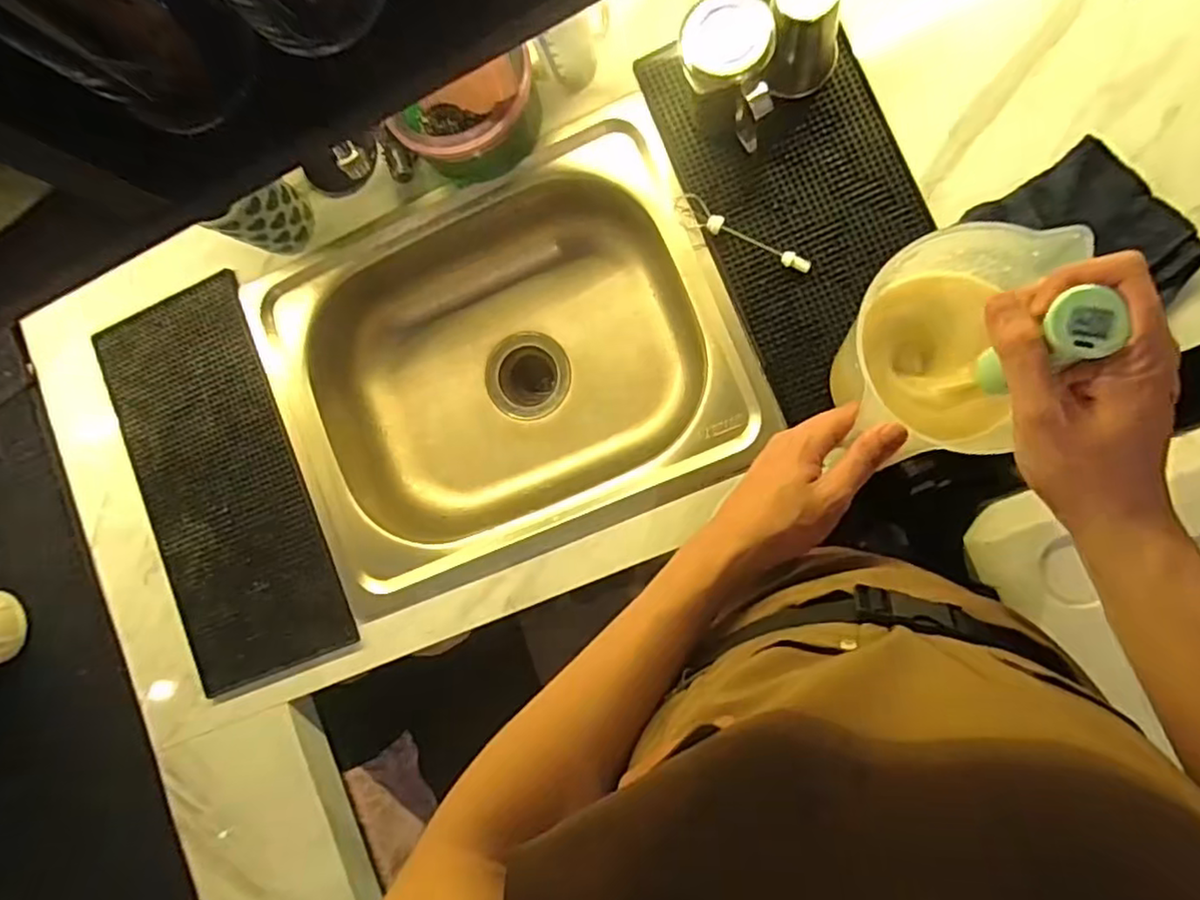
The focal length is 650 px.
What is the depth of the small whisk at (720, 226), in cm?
63.1
